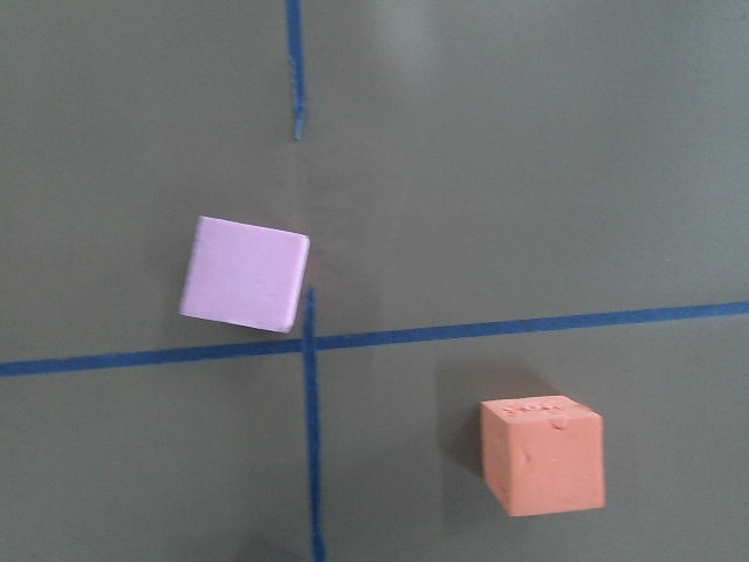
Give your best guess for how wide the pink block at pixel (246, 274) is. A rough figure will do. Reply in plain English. I'd estimate 7 cm.
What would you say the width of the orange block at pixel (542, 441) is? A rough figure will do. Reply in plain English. It measures about 8 cm.
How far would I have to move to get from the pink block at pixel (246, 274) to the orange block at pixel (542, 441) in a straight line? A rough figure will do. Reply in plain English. 21 cm
